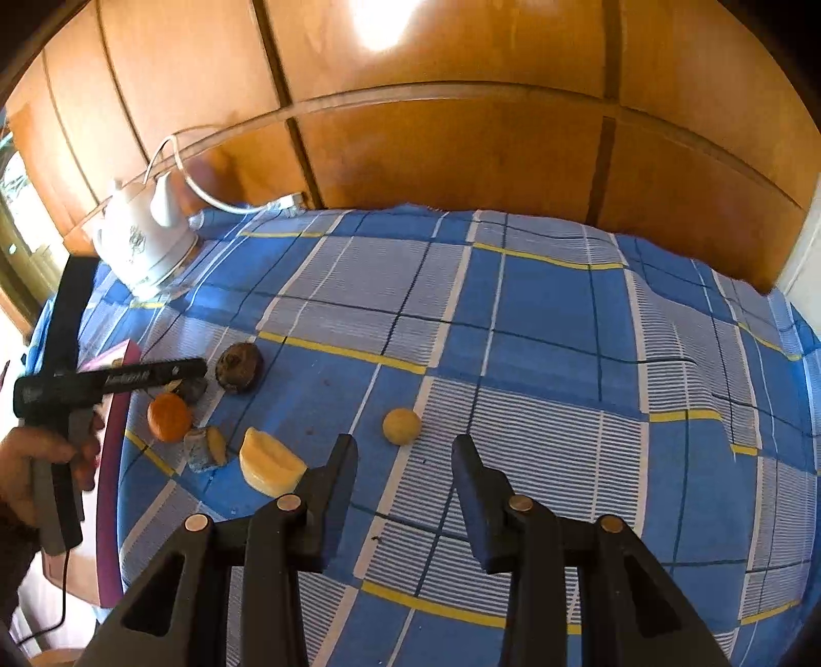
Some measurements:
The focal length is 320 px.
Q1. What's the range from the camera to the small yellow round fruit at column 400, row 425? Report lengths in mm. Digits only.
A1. 196

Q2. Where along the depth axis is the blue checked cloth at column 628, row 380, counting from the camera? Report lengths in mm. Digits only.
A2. 202

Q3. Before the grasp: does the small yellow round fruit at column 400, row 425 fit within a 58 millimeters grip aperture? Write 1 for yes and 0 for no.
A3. 1

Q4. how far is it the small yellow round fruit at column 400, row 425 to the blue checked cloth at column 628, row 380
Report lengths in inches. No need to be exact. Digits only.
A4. 7

